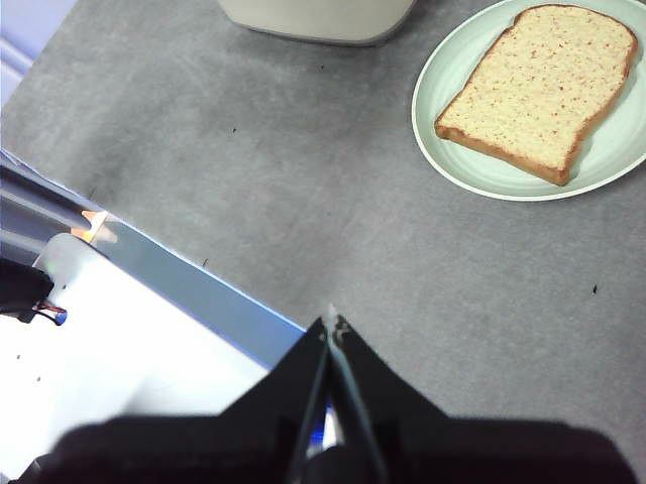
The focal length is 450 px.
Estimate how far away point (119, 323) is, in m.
0.49
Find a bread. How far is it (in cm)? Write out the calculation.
Pixel: (552, 75)
Edges: (485, 53), (599, 120)
Apparent span = √((599 - 485)² + (120 - 53)²) = 132 px
True span ≈ 11.0 cm
Distance = focal length × true span / apparent span = 450 × 11.0 / 132 = 37.5 cm
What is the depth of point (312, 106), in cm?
48.2
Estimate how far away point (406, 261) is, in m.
0.38
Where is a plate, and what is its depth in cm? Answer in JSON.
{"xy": [616, 148], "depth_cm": 34.5}
